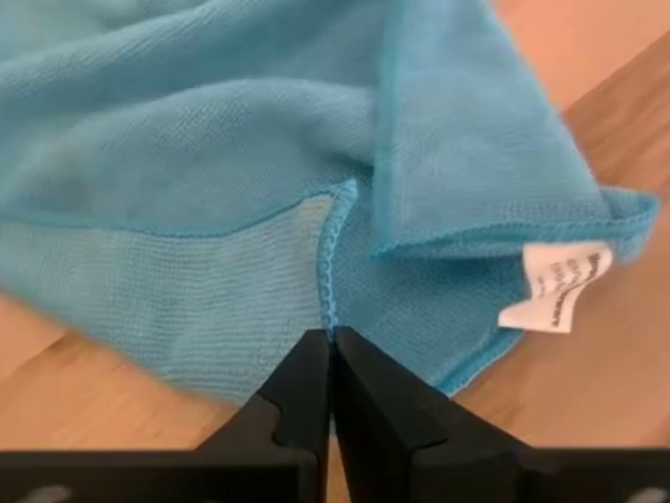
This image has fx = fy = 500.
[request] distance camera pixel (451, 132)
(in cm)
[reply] approx. 18.5 cm
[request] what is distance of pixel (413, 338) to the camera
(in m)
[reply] approx. 0.166 m
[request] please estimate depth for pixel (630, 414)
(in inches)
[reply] approx. 6.3 in
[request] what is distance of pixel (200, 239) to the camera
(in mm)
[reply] approx. 176 mm
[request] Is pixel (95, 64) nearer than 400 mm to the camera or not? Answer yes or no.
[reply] yes
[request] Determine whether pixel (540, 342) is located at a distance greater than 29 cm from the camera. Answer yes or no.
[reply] no
